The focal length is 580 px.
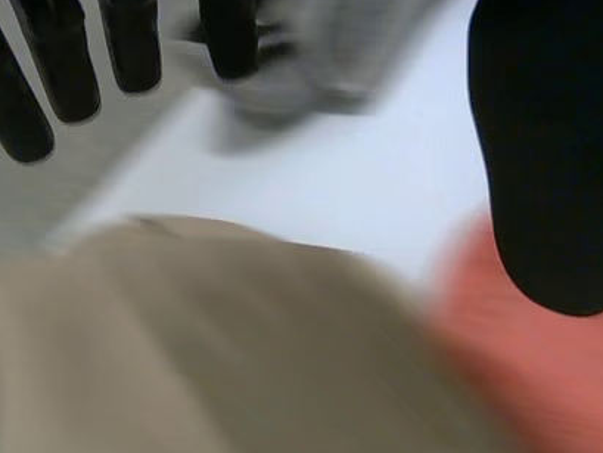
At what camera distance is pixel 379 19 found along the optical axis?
0.425 meters

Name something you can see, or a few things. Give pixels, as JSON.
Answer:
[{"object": "tan cloth", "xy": [162, 403]}]

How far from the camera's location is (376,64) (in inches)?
16.31

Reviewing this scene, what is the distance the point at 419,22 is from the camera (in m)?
0.430

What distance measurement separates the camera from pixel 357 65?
1.366 feet

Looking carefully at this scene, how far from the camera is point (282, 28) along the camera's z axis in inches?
17.41

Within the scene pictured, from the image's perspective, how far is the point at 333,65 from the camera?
0.422 meters
